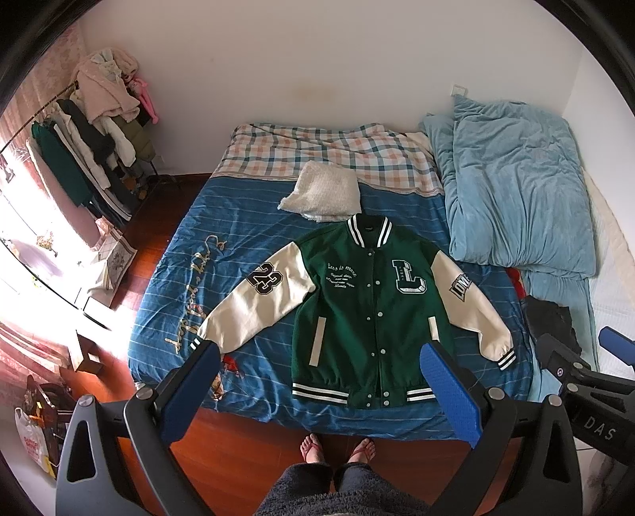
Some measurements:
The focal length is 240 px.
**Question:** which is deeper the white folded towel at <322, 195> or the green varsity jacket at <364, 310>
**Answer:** the white folded towel

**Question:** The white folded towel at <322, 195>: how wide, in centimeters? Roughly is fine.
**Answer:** 26 cm

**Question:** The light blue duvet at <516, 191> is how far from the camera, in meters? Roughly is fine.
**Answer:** 0.69 m

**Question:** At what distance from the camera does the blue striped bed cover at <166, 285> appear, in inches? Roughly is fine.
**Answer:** 30 in

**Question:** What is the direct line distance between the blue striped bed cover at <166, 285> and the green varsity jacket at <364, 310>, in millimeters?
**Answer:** 689 mm

